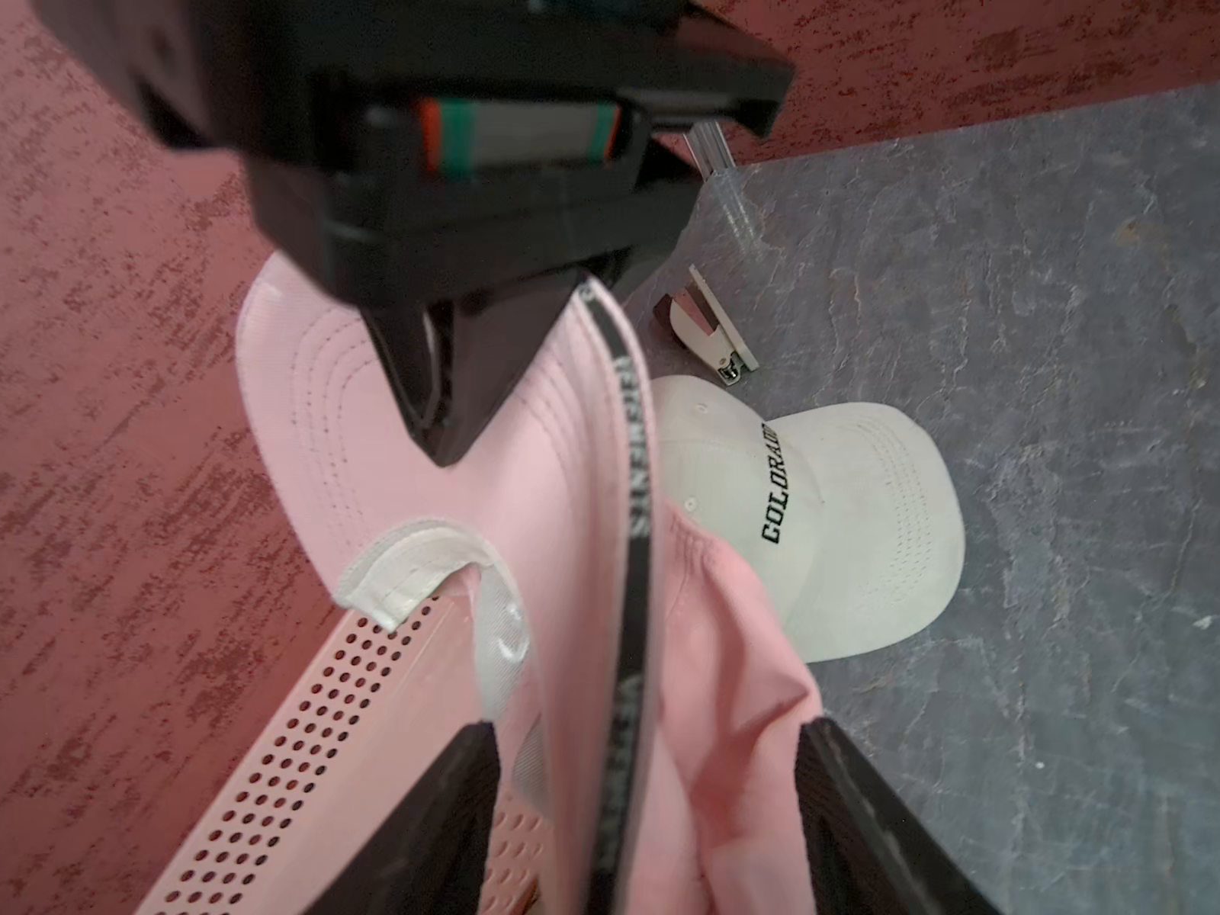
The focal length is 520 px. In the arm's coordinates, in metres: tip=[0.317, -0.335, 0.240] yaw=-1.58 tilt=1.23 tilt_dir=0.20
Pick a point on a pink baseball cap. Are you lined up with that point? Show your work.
Pink baseball cap: at (416, 525)
Going straight down, the gripper lands at: (887, 852)
Offset right in the picture ≈ -0.080 m
Offset up in the picture ≈ 0.065 m
Picture right, in the arm's axes = (cos(yaw), sin(yaw)) = (cos(-1.58), sin(-1.58)) = (-0.009, -1.000)
Picture up, in the arm's axes = (-sin(yaw), cos(yaw)) = (1.000, -0.009)
Move = offset right × picture right + offset up × picture up = -0.080 × (-0.009, -1.000) + 0.065 × (1.000, -0.009) = (0.066, 0.079) m
New position = tip + move = (0.317, -0.335) + (0.066, 0.079) = (0.383, -0.256) m
Length of the move = √(0.066² + 0.079²) = 0.103 m
Lined up (within 0.02 m)? 0.103 ≥ 0.02, so no
